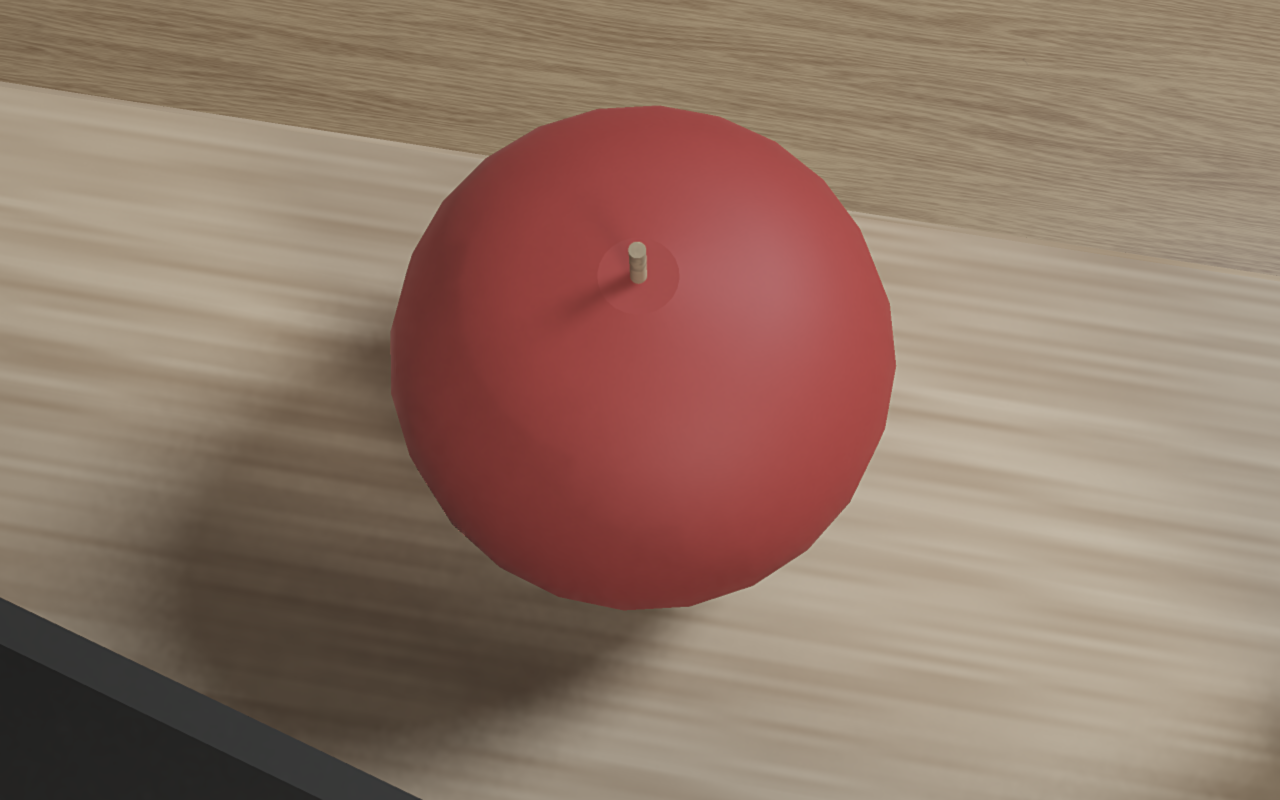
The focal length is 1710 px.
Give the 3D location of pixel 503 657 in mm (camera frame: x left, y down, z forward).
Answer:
(25, 47, 314)

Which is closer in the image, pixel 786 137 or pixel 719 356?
pixel 719 356

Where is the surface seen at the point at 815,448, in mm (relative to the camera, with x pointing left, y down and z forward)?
(-27, 7, 260)

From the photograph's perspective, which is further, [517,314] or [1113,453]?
[1113,453]

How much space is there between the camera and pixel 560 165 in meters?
0.26

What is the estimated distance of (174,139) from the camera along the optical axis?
0.35 meters

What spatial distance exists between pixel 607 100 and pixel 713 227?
815 mm

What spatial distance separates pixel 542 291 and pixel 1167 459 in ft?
0.45

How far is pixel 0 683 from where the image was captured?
12.27 inches

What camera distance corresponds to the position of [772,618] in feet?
1.04

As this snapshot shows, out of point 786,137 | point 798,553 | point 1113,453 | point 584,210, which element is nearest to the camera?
point 584,210

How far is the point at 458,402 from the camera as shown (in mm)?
260

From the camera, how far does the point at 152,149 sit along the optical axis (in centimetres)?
34.5

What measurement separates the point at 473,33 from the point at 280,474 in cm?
78.5

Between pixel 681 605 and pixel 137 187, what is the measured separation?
0.14 meters

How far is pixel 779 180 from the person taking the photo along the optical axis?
0.875 feet

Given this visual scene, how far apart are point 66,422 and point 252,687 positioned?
0.210 ft

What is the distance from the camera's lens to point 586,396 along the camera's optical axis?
0.822 ft

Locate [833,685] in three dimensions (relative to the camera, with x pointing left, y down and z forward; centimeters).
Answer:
(-3.5, 5.2, 31.2)

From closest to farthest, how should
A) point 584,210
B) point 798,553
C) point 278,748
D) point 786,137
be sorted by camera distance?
1. point 278,748
2. point 584,210
3. point 798,553
4. point 786,137

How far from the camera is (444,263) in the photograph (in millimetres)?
266

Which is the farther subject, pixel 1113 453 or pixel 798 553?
pixel 1113 453

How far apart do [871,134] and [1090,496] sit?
0.75 m
